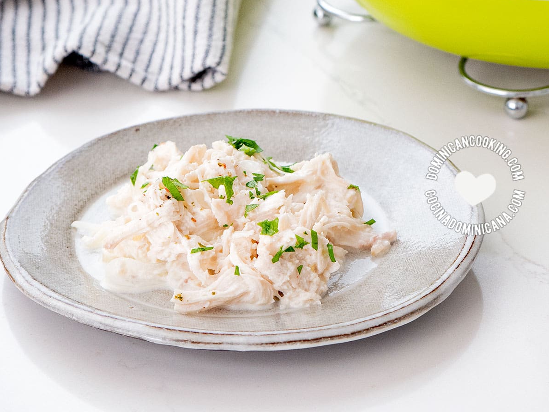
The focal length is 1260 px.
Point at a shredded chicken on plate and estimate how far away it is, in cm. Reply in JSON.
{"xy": [232, 226], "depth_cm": 56.1}
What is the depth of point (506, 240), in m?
0.617
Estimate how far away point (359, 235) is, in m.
0.576
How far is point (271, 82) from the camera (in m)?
0.753
